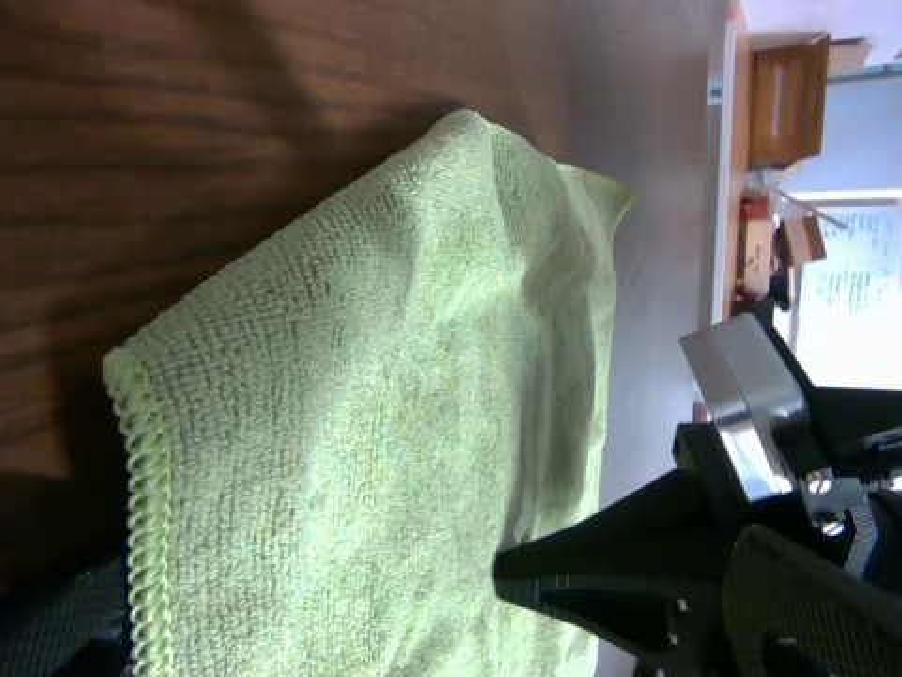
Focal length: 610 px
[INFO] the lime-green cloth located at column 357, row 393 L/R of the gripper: Left
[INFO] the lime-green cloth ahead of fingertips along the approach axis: 0.045 meters
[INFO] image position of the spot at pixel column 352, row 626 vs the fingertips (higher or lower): Lower
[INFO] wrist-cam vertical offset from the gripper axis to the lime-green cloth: 0.002 meters up
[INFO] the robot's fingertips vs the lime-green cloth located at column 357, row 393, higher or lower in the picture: Lower
